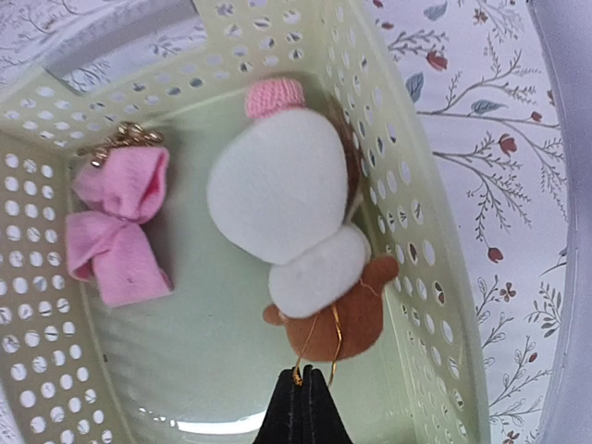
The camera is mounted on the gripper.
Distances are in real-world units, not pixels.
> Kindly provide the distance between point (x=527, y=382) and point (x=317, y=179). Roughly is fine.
200 mm.
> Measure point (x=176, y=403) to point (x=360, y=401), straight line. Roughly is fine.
113 mm.
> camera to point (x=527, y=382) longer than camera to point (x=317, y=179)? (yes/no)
Yes.
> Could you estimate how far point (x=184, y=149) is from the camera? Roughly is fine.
179 mm.
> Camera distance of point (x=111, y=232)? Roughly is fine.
151 mm.
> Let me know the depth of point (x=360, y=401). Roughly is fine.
160 mm.
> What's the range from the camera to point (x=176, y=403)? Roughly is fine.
165 mm.
